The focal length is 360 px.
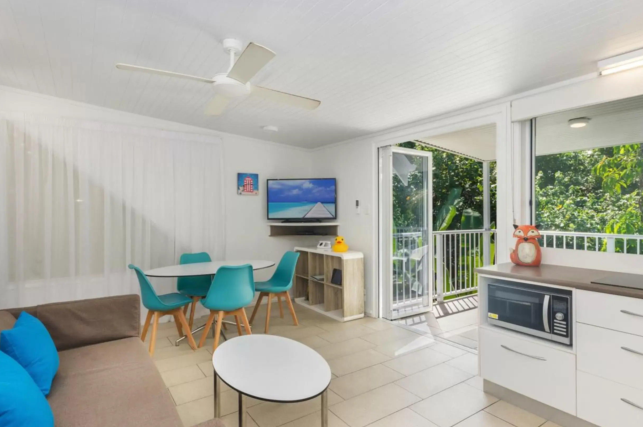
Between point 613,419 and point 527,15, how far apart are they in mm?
2149

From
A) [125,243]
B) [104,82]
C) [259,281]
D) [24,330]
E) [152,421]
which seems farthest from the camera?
[259,281]

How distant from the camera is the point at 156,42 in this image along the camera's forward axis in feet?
7.53

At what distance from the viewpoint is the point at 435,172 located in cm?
680

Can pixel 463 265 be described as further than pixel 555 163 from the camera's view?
Yes

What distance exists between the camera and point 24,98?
143 inches

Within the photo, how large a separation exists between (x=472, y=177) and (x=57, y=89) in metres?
6.23

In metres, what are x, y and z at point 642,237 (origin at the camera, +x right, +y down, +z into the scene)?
(2.08, 0.16, 2.27)

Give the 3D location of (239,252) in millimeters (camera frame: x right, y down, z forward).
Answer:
(-1079, 516, 4923)

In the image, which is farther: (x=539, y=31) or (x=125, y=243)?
(x=125, y=243)

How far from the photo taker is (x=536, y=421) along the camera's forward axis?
7.33 feet

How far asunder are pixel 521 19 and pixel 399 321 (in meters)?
3.42

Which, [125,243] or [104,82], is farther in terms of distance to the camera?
[125,243]

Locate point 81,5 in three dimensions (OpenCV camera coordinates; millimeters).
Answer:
(-1269, -1106, 1956)

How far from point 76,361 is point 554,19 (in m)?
3.21

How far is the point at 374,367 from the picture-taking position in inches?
119

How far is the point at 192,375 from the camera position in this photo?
2954 millimetres

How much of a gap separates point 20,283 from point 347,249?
3.36 metres

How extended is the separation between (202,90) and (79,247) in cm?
215

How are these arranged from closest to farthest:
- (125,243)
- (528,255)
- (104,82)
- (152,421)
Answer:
1. (152,421)
2. (528,255)
3. (104,82)
4. (125,243)

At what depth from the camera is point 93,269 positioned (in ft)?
13.0

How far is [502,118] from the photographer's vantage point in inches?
117

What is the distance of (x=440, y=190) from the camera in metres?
6.50
